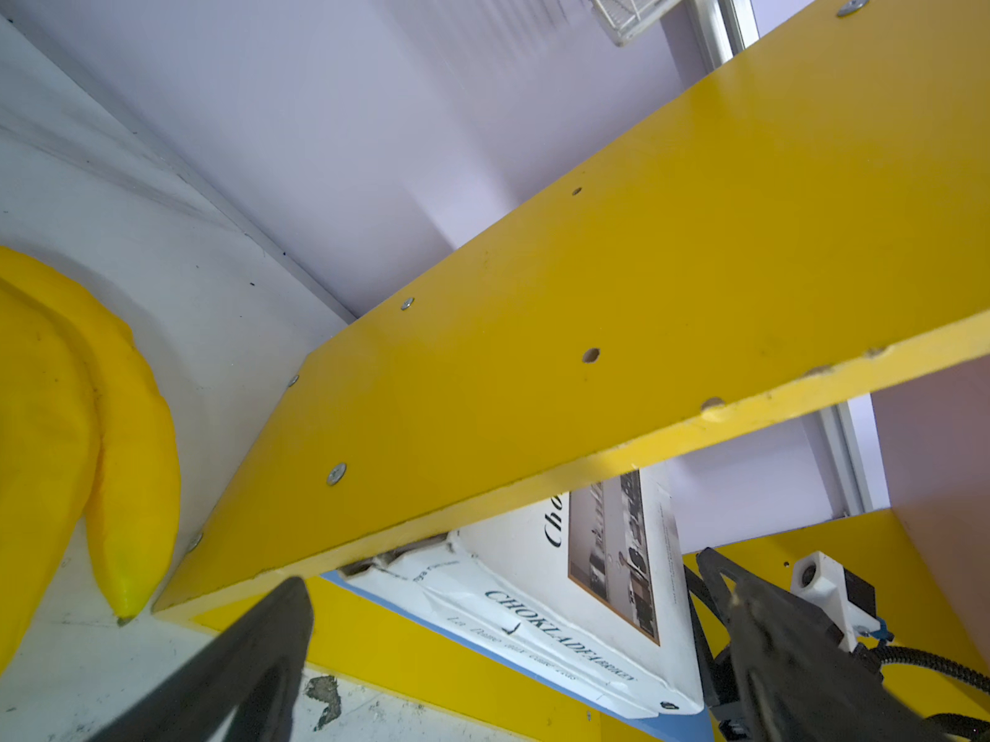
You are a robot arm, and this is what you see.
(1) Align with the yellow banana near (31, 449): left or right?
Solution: Left
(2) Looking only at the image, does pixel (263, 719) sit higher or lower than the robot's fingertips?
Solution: Lower
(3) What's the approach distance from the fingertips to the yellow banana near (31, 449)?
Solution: 2.7 inches
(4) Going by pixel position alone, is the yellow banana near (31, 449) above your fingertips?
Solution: Yes
